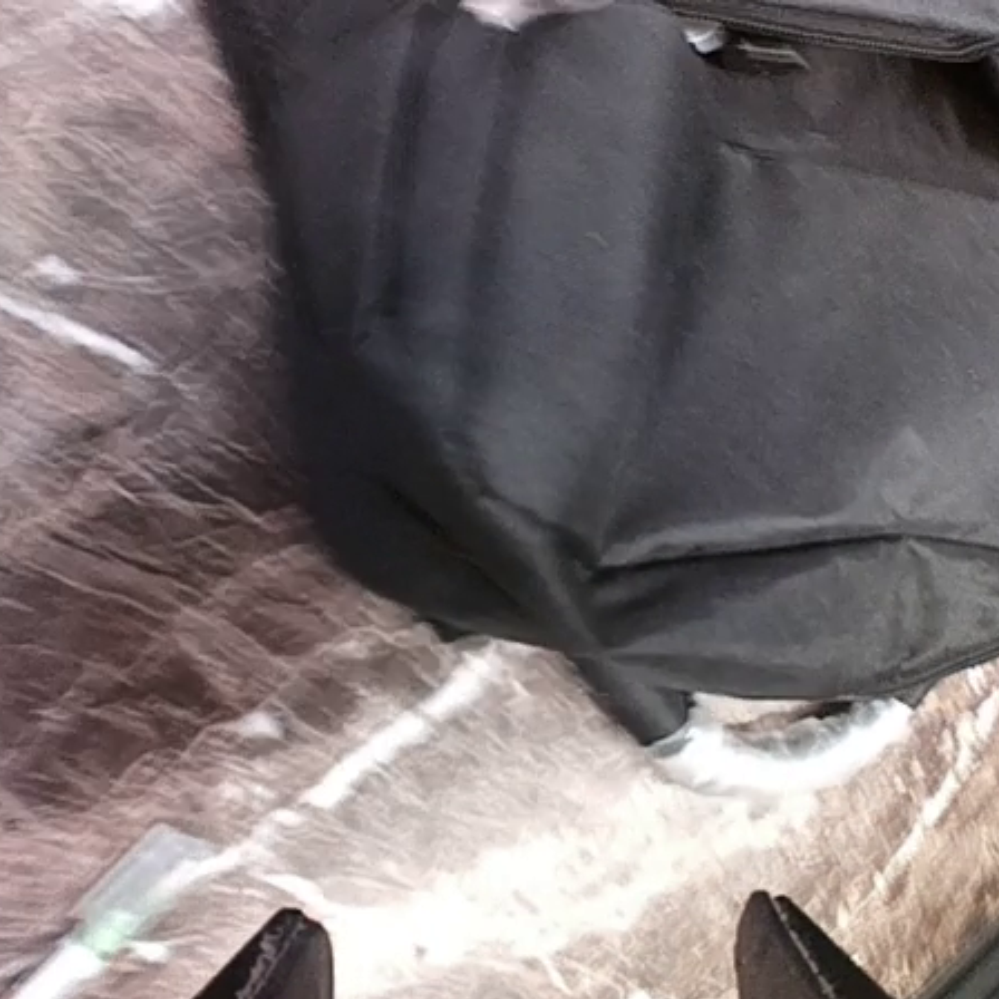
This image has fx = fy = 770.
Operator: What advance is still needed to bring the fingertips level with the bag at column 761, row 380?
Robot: 93 mm along the approach axis.
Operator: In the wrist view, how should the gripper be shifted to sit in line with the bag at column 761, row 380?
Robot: Slide 49 mm right and 55 mm up.
